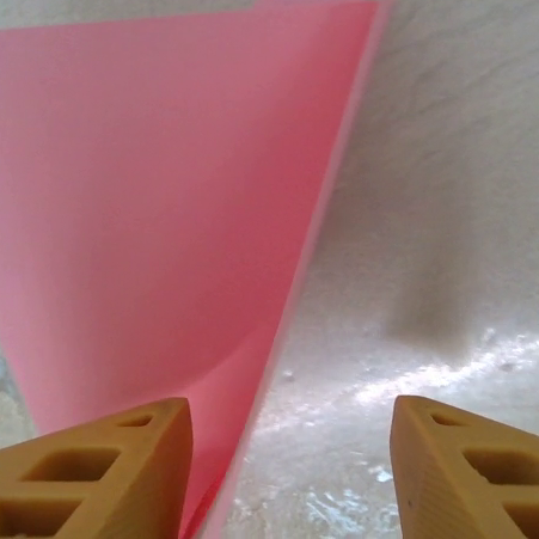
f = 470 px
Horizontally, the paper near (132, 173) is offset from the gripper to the left.
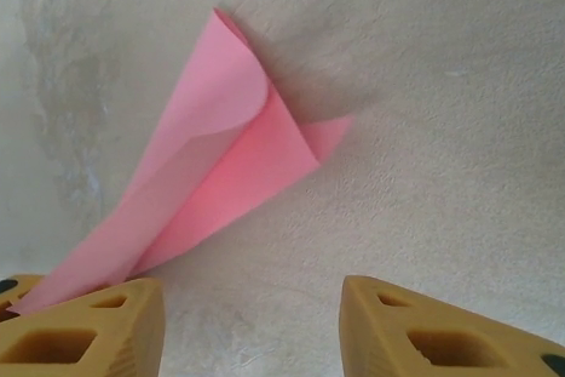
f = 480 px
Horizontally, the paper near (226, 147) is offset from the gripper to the left.
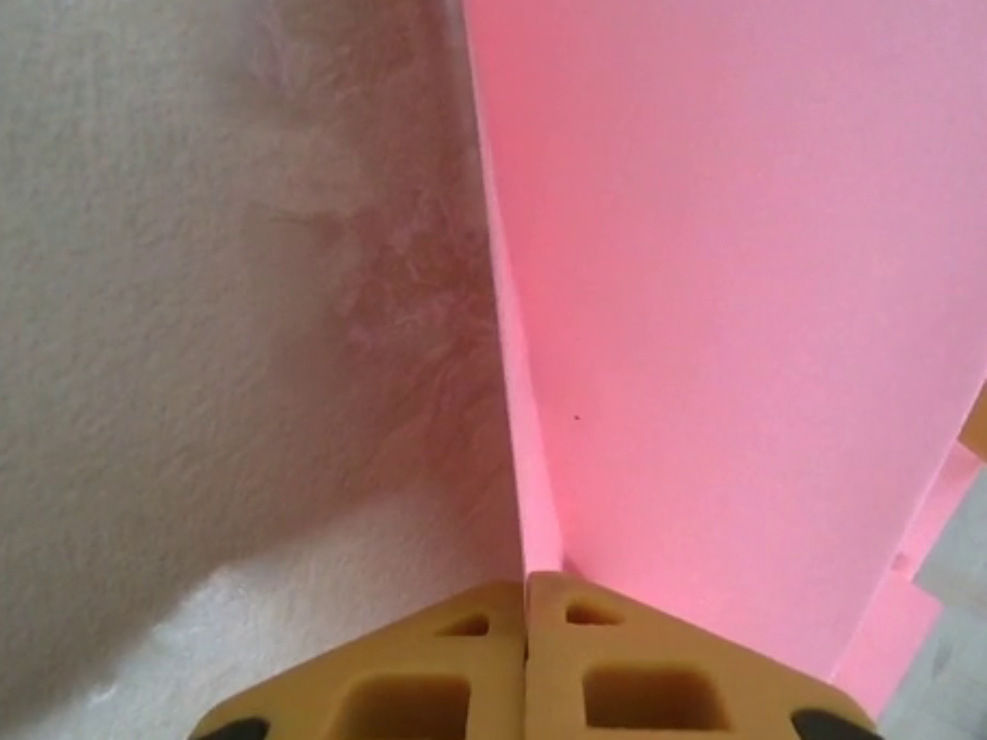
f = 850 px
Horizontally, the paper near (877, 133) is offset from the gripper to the right.
